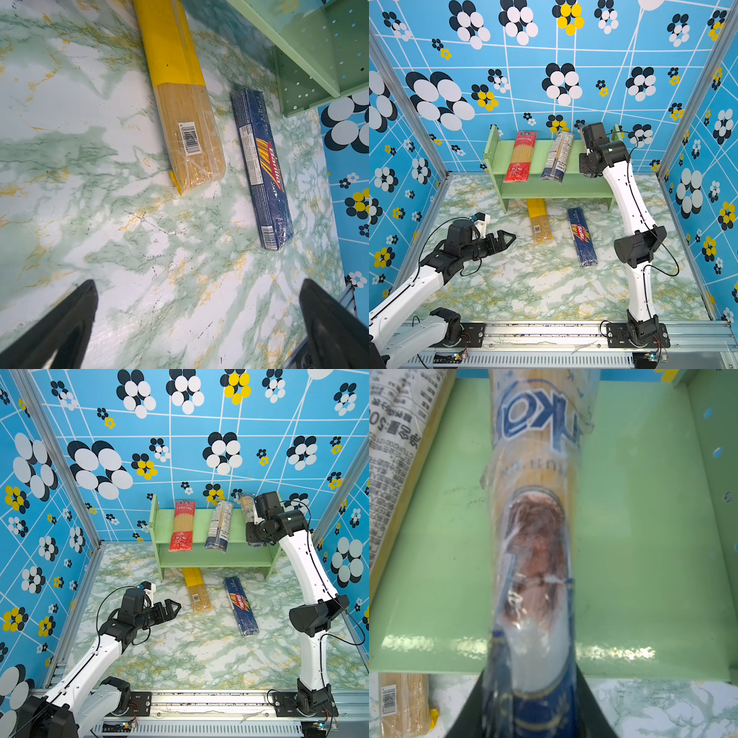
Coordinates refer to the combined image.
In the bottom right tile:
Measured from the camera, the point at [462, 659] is 11 cm away.
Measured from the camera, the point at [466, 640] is 11 cm away.
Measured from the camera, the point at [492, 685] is 6 cm away.
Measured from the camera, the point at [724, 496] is 14 cm away.
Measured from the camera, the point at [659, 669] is 12 cm away.
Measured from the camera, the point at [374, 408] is 10 cm away.
